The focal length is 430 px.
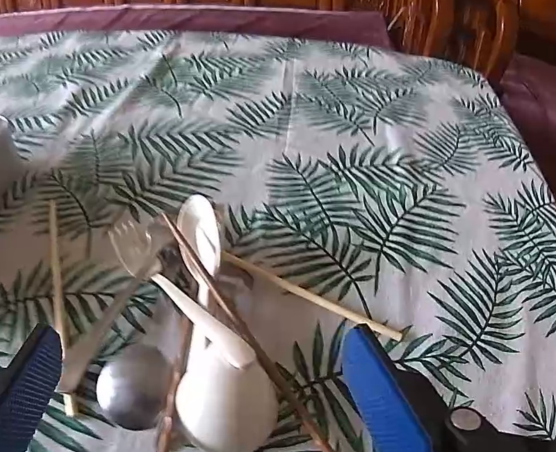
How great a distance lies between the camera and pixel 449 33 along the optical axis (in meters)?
0.656

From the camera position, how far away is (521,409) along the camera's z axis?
228 millimetres

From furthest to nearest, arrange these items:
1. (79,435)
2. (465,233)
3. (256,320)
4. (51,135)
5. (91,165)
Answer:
(51,135) > (91,165) > (465,233) > (256,320) > (79,435)

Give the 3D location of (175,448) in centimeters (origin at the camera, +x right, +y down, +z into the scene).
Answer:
(-5.1, 11.9, 20.3)

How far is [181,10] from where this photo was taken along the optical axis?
1.100 m

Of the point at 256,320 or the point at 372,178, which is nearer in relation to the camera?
the point at 256,320

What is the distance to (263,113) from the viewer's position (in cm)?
45.8

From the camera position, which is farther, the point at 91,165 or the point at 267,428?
the point at 91,165

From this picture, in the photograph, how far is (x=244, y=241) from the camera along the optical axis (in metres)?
0.318

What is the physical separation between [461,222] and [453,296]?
0.086 meters

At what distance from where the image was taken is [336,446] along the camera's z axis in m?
0.212

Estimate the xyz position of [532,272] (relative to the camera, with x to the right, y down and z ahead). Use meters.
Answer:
(0.218, 0.039, 0.316)

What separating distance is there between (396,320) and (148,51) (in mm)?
523

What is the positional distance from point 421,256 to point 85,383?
253mm

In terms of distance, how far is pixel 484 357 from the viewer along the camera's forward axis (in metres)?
0.257

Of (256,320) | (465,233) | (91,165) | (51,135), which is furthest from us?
(51,135)

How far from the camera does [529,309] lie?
288 millimetres

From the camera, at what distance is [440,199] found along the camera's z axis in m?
0.371

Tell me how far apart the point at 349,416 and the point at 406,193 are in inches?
8.29

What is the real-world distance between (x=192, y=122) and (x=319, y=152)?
0.137m

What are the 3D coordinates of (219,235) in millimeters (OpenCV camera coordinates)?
(-38, 6, 279)

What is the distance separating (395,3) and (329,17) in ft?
0.751
